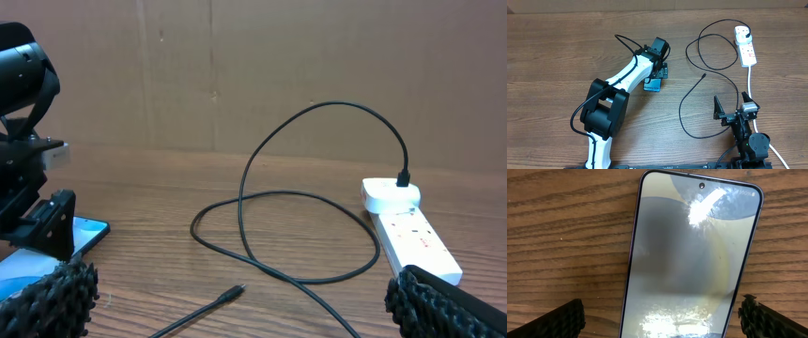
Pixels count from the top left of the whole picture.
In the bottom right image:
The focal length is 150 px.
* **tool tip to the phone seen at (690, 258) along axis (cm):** 2
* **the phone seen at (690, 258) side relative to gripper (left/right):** right
